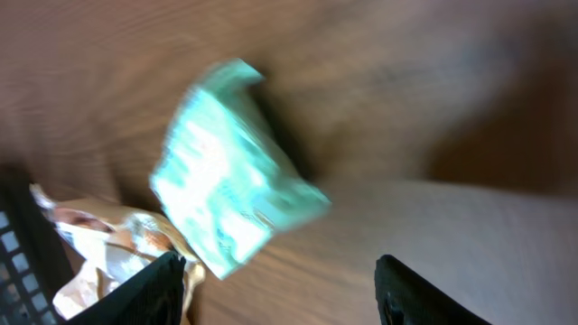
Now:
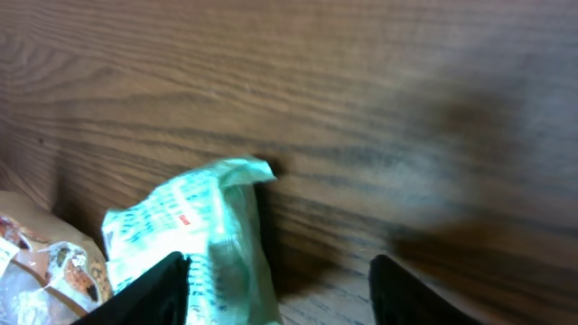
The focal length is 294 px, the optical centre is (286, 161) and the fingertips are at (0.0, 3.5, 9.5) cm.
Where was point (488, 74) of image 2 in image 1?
out of view
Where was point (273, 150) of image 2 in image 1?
[254, 57]
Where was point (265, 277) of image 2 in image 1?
[282, 163]
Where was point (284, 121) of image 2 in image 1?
[254, 28]
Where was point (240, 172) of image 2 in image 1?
[231, 81]
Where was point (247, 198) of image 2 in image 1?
[245, 101]
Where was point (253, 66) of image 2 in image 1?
out of view
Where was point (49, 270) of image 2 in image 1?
[133, 241]
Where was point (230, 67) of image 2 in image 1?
[192, 6]
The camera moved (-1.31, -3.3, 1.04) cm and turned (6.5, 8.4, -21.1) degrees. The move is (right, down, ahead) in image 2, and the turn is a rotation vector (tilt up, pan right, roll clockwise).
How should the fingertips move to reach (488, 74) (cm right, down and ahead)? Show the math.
Same point in image 1: out of view, so can't triangulate
Depth by eye ≈ 9.0 cm
Right of the camera = (x - centre x) · depth / focal length = (488 - 286) · 9.0 / 294 = 6.2 cm
Down from the camera = (y - centre y) · depth / focal length = (74 - 161) · 9.0 / 294 = -2.7 cm
Offset = (right, down, depth) - fingertips = (6.2, -2.7, 9.0) - (0.0, 3.5, 9.5) = (6.2, -6.2, -0.5) cm
Between the fingers? no
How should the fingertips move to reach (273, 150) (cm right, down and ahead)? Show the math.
Same point in image 1: (254, 57)
Lens distortion: small
With the camera's turn undone = (254, 57) rotated by (-6.5, -8.4, 21.1) degrees = (246, 79)
Parallax in y = 79 - 150 = -71 px
Pixels from centre = 79 - 161 = -82 px
Depth = (focal length · move down - pixels from centre · move ahead) / parallax = (294 · (-3.3) - (-82) · 1.04) / (-71) = (-970.2 - (-85.28)) / (-71) = -884.92 / (-71) = 12.5 cm
Right of the camera = (x - centre x) · depth / focal length = (273 - 286) · 12.5 / 294 = -0.6 cm
Down from the camera = (y - centre y) · depth / focal length = (150 - 161) · 12.5 / 294 = -0.5 cm
Offset = (right, down, depth) - fingertips = (-0.6, -0.5, 12.5) - (0.0, 3.5, 9.5) = (-0.6, -4.0, 3.0) cm
Between the fingers? no
